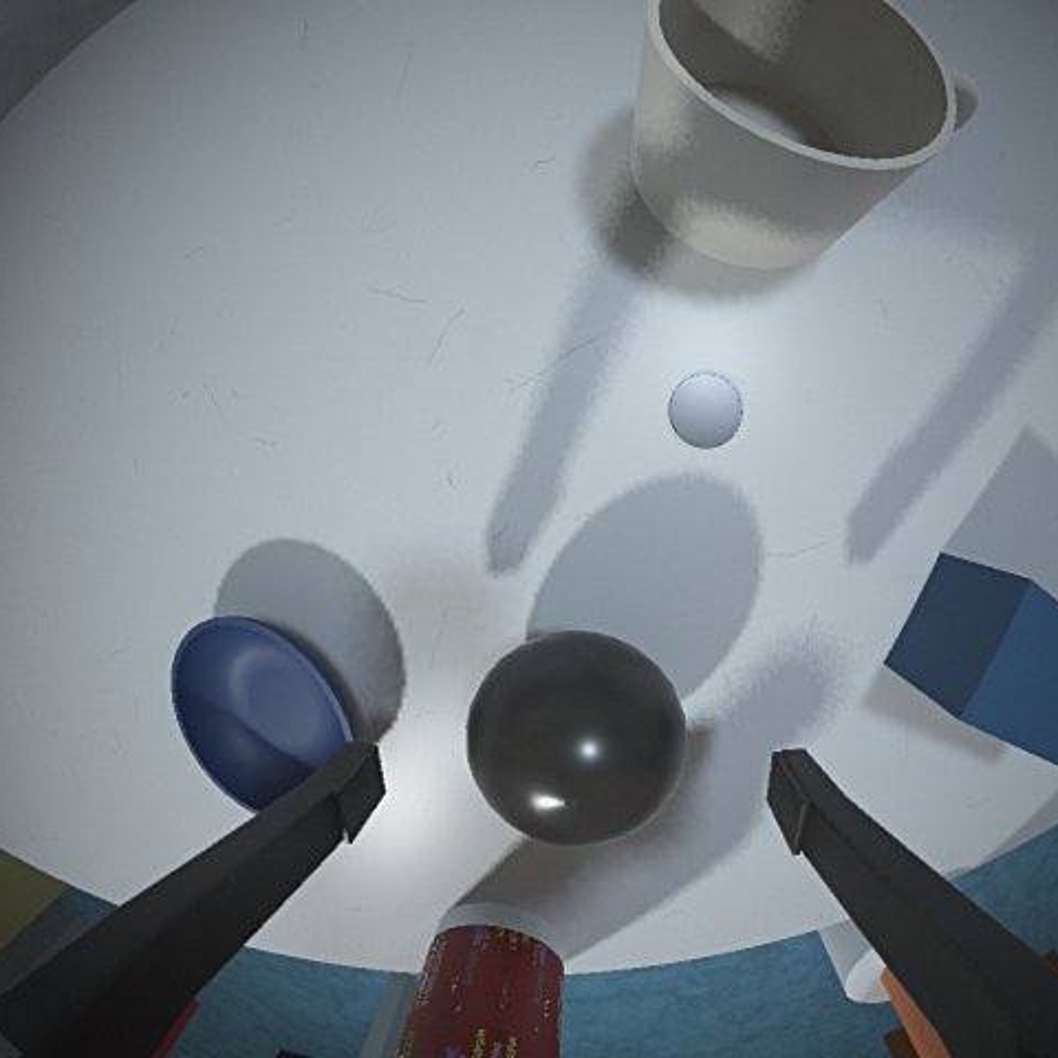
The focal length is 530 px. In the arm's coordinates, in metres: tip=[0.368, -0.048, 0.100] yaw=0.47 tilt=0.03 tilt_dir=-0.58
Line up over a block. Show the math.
Block: at (1012, 662)
Spot straight below the gripper: (578, 693)
Error right in the picture ≈ 0.142 m
Error up in the picture ≈ 0.023 m
Picture right, in the arm's axes = (cos(yaw), sin(yaw)) = (cos(0.47), sin(0.47)) = (0.892, 0.453)
Picture up, in the arm's axes = (-sin(yaw), cos(yaw)) = (-0.453, 0.892)
Move = error right × picture right + error up × picture up = 0.142 × (0.892, 0.453) + 0.023 × (-0.453, 0.892) = (0.116, 0.085) m
Goal = tip + move = (0.368, -0.048) + (0.116, 0.085) = (0.484, 0.037) m
Distance to move = √(0.116² + 0.085²) = 0.144 m
Lined up to begin with (within 0.02 m)? 0.144 ≥ 0.02, so no
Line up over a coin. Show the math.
Coin: at (706, 411)
Spot straight below the gripper: (578, 693)
Error right in the picture ≈ 0.045 m
Error up in the picture ≈ 0.102 m
Picture right, in the arm's axes = (cos(yaw), sin(yaw)) = (cos(0.47), sin(0.47)) = (0.892, 0.453)
Picture up, in the arm's axes = (-sin(yaw), cos(yaw)) = (-0.453, 0.892)
Move = error right × picture right + error up × picture up = 0.045 × (0.892, 0.453) + 0.102 × (-0.453, 0.892) = (-0.006, 0.111) m
Goal = tip + move = (0.368, -0.048) + (-0.006, 0.111) = (0.362, 0.063) m
Distance to move = √((-0.006)² + 0.111²) = 0.111 m
Lined up to begin with (within 0.02 m)? 0.111 ≥ 0.02, so no
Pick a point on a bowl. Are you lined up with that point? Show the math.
Bowl: at (256, 708)
Spot straight below the gripper: (578, 693)
Error right in the picture ≈ -0.142 m
Error up in the picture ≈ -0.015 m
Picture right, in the arm's axes = (cos(yaw), sin(yaw)) = (cos(0.47), sin(0.47)) = (0.892, 0.453)
Picture up, in the arm's axes = (-sin(yaw), cos(yaw)) = (-0.453, 0.892)
Move = error right × picture right + error up × picture up = -0.142 × (0.892, 0.453) + (-0.015) × (-0.453, 0.892) = (-0.120, -0.078) m
Goal = tip + move = (0.368, -0.048) + (-0.120, -0.078) = (0.248, -0.126) m
Distance to move = √((-0.120)² + (-0.078)²) = 0.143 m
Lined up (within 0.02 m)? 0.143 ≥ 0.02, so no
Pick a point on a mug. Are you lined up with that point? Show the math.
Mug: at (799, 93)
Spot straight below the gripper: (578, 693)
Error right in the picture ≈ 0.088 m
Error up in the picture ≈ 0.237 m
Picture right, in the arm's axes = (cos(yaw), sin(yaw)) = (cos(0.47), sin(0.47)) = (0.892, 0.453)
Picture up, in the arm's axes = (-sin(yaw), cos(yaw)) = (-0.453, 0.892)
Move = error right × picture right + error up × picture up = 0.088 × (0.892, 0.453) + 0.237 × (-0.453, 0.892) = (-0.029, 0.251) m
Goal = tip + move = (0.368, -0.048) + (-0.029, 0.251) = (0.339, 0.203) m
Distance to move = √((-0.029)² + 0.251²) = 0.253 m
Lined up (within 0.02 m)? 0.253 ≥ 0.02, so no
